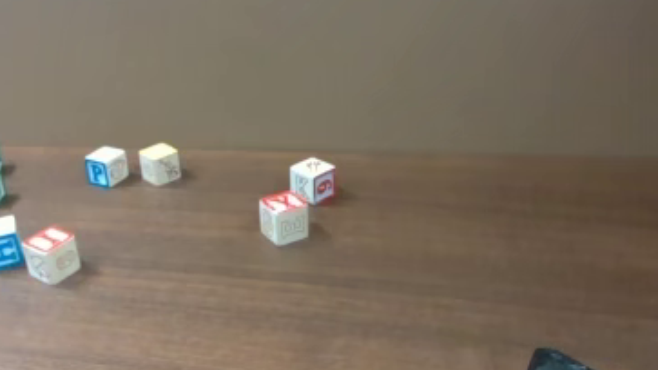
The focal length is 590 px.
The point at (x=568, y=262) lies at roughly 46cm from the camera.
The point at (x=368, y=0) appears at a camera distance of 57cm.
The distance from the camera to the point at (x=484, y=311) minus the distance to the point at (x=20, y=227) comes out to -8cm.
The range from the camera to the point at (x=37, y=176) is 58cm.
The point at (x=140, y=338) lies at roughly 38cm from the camera.
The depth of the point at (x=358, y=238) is 49cm.
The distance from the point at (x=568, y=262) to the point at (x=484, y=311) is 9cm.
